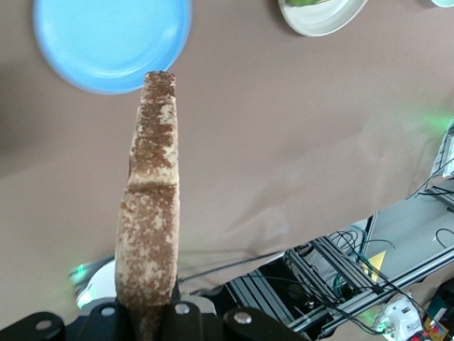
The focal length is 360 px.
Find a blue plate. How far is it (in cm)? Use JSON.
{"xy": [113, 1], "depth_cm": 46.9}
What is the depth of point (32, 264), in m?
0.639
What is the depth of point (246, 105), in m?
0.652
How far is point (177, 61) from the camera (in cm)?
55.4
